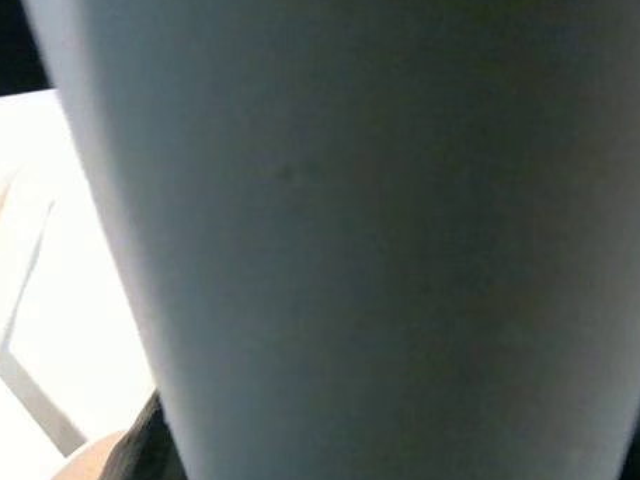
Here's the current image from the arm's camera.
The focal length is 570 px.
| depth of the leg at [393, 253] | 5 centimetres |
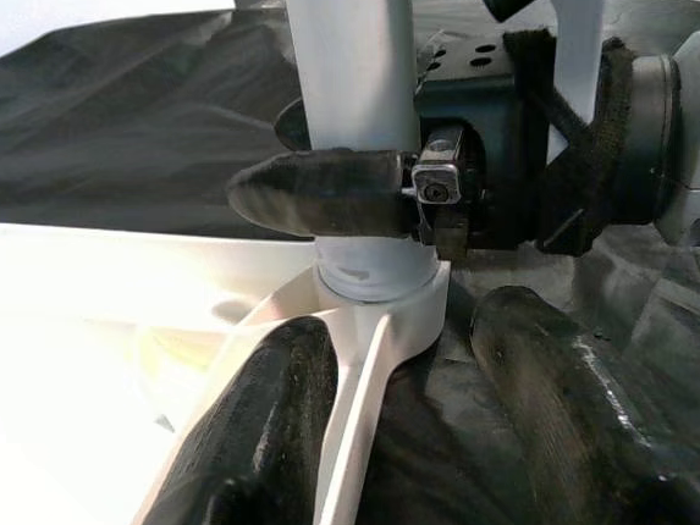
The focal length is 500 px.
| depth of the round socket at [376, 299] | 19 centimetres |
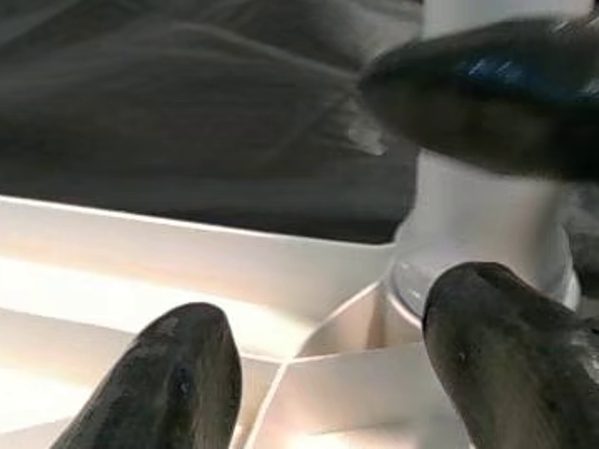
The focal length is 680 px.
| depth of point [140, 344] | 8 centimetres |
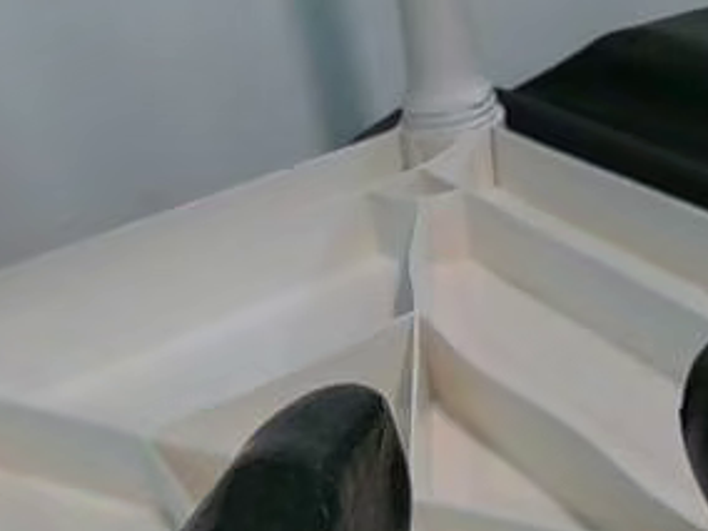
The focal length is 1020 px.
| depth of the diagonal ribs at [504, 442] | 30 centimetres |
